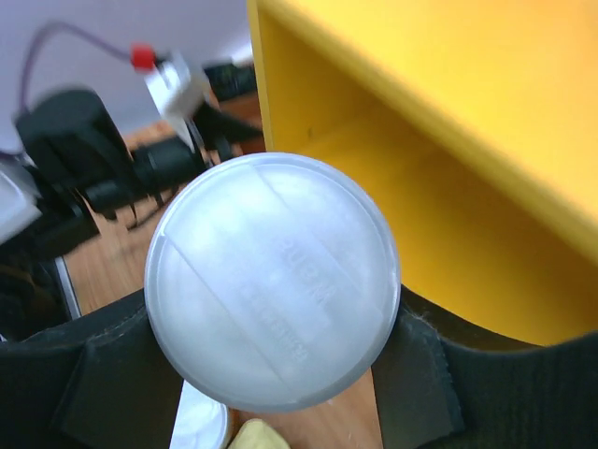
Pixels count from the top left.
The width of the glossy white plastic lid seen at 273,273 is 6.7 centimeters.
The depth at the glossy white plastic lid seen at 273,273 is 9.5 centimeters.
